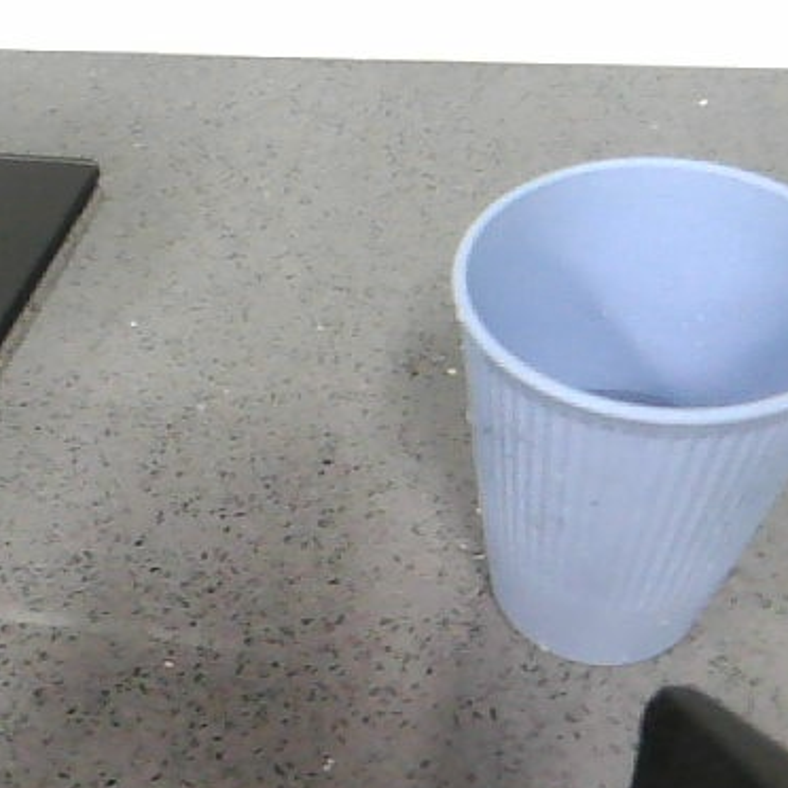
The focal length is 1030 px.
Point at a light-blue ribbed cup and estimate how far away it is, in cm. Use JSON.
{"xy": [661, 424], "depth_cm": 18.5}
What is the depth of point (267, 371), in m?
0.359
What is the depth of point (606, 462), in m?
0.199
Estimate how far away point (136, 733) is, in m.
0.271
